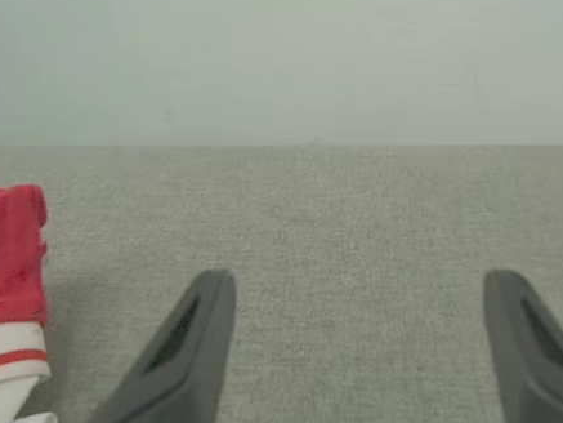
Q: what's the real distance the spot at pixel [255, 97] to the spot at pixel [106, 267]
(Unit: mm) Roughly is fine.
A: 328
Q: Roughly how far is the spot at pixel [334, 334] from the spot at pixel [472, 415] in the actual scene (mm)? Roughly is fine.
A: 56
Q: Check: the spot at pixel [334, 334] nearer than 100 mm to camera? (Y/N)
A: N
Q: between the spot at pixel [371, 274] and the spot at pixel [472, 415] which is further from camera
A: spot at pixel [371, 274]
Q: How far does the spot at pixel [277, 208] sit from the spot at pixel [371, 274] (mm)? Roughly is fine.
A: 70
